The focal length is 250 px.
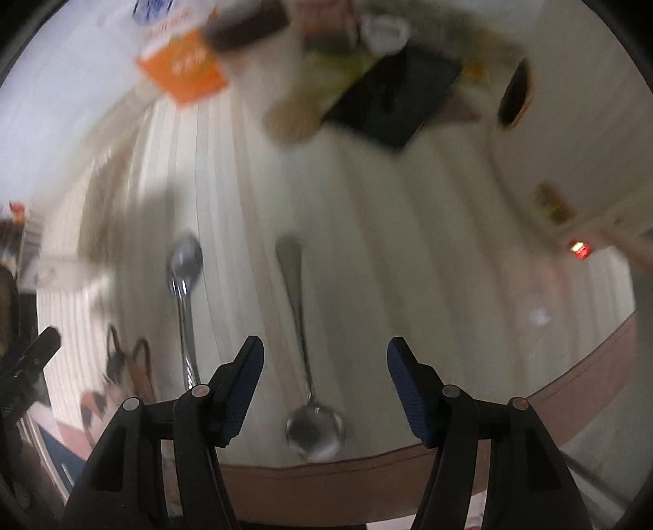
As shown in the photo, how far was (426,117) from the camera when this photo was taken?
169 mm

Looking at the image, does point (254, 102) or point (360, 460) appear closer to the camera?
point (360, 460)

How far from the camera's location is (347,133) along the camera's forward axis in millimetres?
181

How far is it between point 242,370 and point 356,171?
154mm

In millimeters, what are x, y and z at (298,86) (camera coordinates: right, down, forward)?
(-29, -189, 200)

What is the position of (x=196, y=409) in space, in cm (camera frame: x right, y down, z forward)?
(-4.0, 4.1, 6.1)

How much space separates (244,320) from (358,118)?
18.1 centimetres

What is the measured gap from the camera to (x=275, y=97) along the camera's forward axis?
20.2cm

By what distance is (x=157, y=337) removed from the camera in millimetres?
182

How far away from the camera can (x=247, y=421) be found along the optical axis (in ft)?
0.52

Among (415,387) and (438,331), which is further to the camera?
(438,331)

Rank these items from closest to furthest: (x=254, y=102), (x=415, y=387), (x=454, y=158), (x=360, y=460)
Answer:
(x=415, y=387) < (x=360, y=460) < (x=454, y=158) < (x=254, y=102)

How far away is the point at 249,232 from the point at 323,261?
0.06 metres

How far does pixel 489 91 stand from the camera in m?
0.17

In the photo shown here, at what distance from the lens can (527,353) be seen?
13.4 centimetres

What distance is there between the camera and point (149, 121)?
0.24 metres

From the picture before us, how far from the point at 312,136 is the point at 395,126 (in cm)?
6.8
